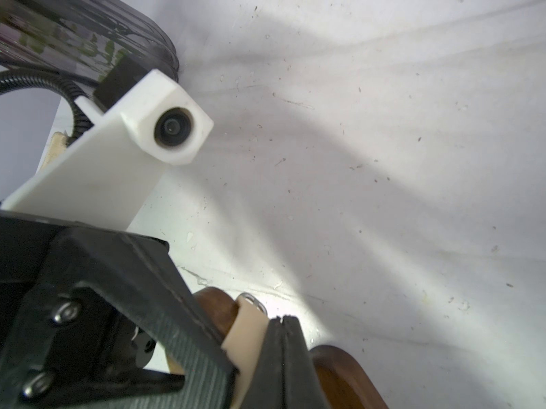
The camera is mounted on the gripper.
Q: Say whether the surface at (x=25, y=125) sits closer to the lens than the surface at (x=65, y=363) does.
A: no
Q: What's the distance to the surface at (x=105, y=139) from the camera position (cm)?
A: 10
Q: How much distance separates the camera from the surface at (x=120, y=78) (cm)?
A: 11
